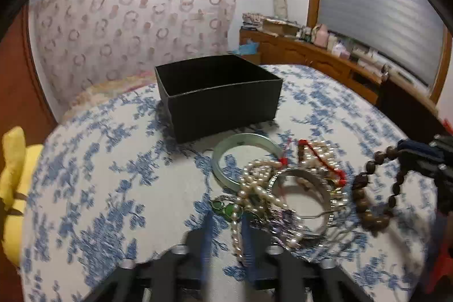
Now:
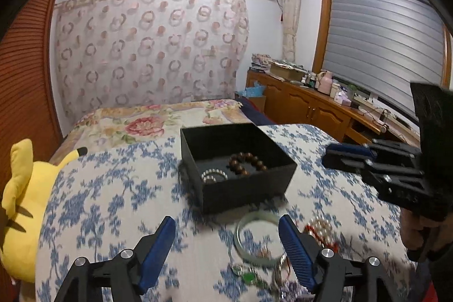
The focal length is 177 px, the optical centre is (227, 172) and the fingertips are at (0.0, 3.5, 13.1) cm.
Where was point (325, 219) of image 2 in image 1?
[325, 146]
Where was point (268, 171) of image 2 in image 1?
[247, 83]
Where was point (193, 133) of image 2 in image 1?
[166, 68]
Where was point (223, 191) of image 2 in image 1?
[196, 107]
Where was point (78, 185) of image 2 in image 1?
[60, 146]
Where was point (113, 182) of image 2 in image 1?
[92, 133]
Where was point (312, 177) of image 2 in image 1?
[307, 106]
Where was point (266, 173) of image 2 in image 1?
[246, 86]
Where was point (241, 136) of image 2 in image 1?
[222, 68]
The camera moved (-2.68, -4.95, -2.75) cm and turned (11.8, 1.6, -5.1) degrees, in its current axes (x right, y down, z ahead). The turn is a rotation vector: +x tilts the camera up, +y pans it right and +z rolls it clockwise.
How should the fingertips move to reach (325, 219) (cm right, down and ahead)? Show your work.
Match in image 1: (325, 146)
Lens distortion: too large to triangulate
Estimated depth ≈ 22.1 cm
Right of the camera ≈ 14.1 cm
Down from the camera ≈ 6.8 cm
Offset = (right, down, depth) − fingertips = (14.1, 6.8, 22.1) − (0.0, 3.5, 13.1) = (14.1, 3.3, 9.0) cm
Between the fingers? no
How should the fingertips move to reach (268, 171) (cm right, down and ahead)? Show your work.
Match in image 1: (247, 83)
Lens distortion: too large to triangulate
Estimated depth ≈ 20.1 cm
Right of the camera = (x − centre x) × depth ÷ focal length = (268 − 227) × 20.1 ÷ 177 = 4.7 cm
Down from the camera = (y − centre y) × depth ÷ focal length = (171 − 172) × 20.1 ÷ 177 = -0.1 cm
Offset = (right, down, depth) − fingertips = (4.7, -0.1, 20.1) − (0.0, 3.5, 13.1) = (4.7, -3.6, 7.0) cm
Between the fingers? no
